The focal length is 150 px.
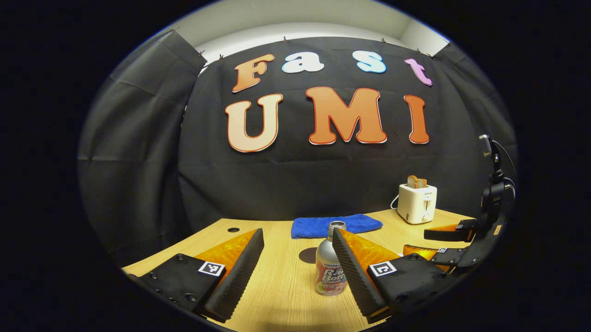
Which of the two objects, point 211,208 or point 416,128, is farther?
point 211,208

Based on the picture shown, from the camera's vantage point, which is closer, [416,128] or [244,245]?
[244,245]

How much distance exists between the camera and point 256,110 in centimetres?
66.4

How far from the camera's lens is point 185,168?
2.086ft

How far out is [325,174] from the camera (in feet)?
2.022

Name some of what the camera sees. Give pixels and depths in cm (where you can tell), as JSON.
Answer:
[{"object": "coaster", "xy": [308, 255], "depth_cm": 35.0}, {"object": "counter", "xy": [281, 286]}, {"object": "cloth", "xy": [314, 228], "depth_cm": 48.3}, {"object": "bottle", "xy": [330, 269], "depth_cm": 16.8}]

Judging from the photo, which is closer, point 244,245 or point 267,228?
point 244,245

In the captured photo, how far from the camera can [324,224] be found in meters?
0.509

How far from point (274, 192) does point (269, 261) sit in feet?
1.181

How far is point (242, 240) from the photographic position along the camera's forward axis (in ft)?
0.372

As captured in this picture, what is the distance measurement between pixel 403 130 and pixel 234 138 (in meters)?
0.834

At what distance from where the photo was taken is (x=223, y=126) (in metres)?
0.682

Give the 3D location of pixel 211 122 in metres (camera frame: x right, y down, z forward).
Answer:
(-0.471, -0.294, 0.694)

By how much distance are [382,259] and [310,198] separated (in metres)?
0.564

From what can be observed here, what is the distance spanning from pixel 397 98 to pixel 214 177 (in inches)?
41.88

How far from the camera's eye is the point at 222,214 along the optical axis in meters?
0.674

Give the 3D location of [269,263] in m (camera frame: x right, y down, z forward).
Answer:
(-0.069, 0.291, 0.314)

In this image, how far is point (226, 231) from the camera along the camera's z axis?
51.5cm
